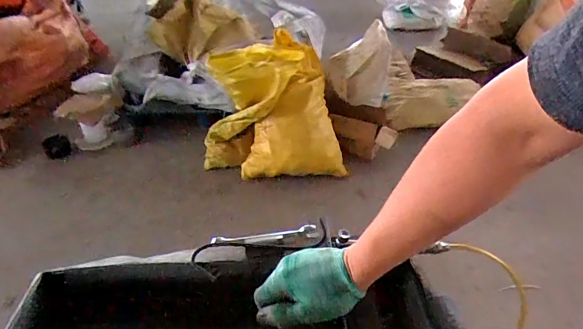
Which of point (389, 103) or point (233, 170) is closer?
point (233, 170)

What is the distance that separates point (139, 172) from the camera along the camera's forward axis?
80.10 inches

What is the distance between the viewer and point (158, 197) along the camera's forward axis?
204.5cm

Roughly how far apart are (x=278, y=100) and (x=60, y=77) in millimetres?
1393

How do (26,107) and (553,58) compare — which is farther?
(26,107)

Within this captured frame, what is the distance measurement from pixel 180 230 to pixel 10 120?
38.53 inches

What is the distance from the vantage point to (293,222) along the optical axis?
200.1cm

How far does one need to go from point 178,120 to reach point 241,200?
0.538m

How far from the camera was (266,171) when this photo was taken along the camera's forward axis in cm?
180.7

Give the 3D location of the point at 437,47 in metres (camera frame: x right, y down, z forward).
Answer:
(0.923, -0.734, 2.513)

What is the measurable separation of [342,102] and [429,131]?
51.6cm

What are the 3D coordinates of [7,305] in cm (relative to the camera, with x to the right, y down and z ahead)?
(-108.0, 53.4, 151.4)

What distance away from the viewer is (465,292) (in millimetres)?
1408

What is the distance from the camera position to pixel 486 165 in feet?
1.223

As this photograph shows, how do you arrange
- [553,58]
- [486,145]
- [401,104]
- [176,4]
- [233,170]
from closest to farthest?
[553,58] → [486,145] → [176,4] → [233,170] → [401,104]

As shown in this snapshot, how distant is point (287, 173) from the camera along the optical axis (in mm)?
1817

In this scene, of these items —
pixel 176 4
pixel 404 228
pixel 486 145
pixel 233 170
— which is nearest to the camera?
pixel 486 145

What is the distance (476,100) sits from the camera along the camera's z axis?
1.216 ft

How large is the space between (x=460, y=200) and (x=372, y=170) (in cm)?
156.0

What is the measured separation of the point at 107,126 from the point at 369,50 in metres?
1.354

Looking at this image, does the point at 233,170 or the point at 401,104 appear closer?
the point at 233,170

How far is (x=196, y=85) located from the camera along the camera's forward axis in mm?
1926

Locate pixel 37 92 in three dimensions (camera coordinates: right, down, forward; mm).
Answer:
(-1371, -387, 2148)
